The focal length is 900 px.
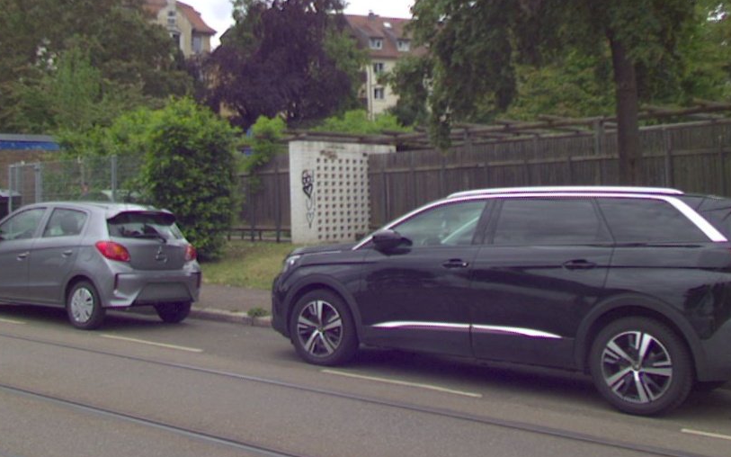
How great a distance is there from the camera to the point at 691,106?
16.4 metres

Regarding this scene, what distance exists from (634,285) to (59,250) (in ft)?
21.8

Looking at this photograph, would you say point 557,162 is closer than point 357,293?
No

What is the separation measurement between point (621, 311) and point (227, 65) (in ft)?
177

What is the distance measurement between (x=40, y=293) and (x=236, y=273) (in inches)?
197

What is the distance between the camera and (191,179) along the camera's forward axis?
15941mm

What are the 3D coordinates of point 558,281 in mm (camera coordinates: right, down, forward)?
(1468, 385, 7149)

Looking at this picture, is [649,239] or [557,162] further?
[557,162]

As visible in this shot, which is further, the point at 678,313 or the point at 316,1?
the point at 316,1

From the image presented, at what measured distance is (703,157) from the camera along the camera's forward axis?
643 inches

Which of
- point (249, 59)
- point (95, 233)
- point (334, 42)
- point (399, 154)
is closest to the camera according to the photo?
point (95, 233)

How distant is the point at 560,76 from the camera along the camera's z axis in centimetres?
2571

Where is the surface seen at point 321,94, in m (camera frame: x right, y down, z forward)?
(-3.21, -9.18, 63.03)

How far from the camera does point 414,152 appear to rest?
24765 millimetres

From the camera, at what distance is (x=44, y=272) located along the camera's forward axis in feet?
34.3

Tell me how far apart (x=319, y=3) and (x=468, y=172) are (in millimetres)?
44835

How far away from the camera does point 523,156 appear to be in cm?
1859

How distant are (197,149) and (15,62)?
2988cm

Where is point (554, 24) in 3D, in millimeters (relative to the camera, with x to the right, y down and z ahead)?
(2554, -2707, 12398)

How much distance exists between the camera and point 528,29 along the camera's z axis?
40.3 feet

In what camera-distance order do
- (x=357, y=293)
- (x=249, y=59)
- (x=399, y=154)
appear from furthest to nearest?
(x=249, y=59)
(x=399, y=154)
(x=357, y=293)

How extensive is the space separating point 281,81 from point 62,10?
18.6 m

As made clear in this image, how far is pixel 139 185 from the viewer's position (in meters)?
17.7
